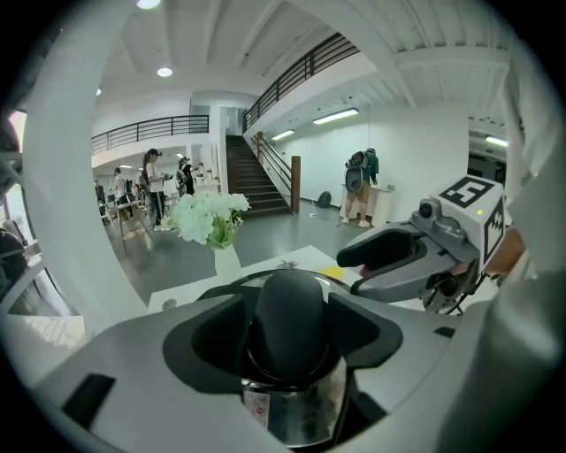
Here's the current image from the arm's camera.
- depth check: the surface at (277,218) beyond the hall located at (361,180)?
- yes
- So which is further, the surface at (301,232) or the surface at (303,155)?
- the surface at (303,155)
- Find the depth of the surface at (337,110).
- 2.46 m
